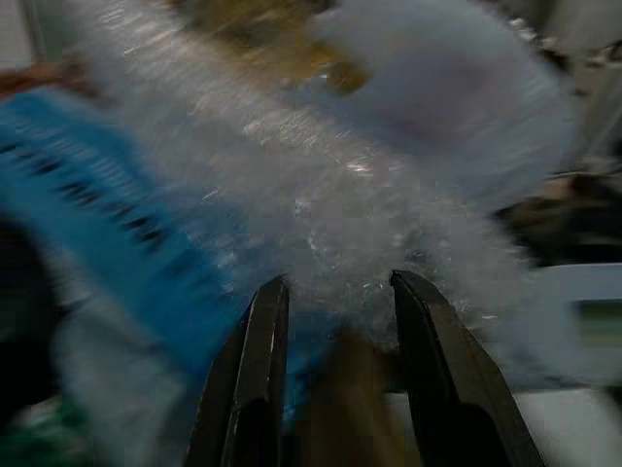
Which has more distance from the camera: pixel (236, 238) or pixel (210, 433)?
Pixel (236, 238).
Estimate the camera's range to pixel (286, 271). No need to be exact.
~106mm.
is pixel (330, 352) closer than 200mm to the camera
Yes.
What's the depth to pixel (231, 86)? No need to be exact.
~120mm.
